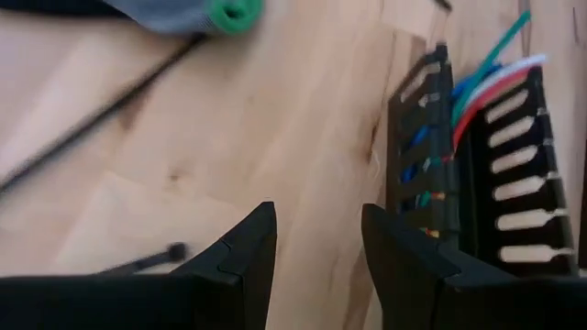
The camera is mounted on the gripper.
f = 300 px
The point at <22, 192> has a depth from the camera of five inches.
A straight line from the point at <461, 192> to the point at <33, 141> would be eight inches long.
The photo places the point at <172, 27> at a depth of six inches.
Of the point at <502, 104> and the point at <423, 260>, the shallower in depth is the point at <423, 260>.
